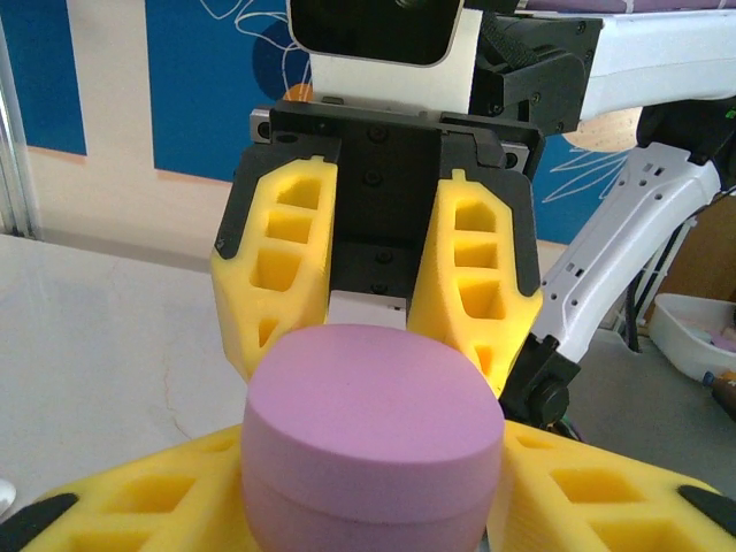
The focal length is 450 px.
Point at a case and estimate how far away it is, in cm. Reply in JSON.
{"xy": [375, 443], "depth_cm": 6.0}
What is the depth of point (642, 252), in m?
0.38
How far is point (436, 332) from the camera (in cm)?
10.5
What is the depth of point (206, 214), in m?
0.74
